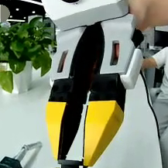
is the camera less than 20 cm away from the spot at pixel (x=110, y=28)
yep
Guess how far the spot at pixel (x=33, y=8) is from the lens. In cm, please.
roughly 506.7 cm
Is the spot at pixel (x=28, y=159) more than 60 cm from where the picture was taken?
nope
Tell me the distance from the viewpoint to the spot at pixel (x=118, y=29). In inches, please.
roughly 5.3 in
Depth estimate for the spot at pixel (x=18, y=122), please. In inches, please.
roughly 15.8 in
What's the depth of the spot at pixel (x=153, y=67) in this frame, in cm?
roughly 129.4 cm
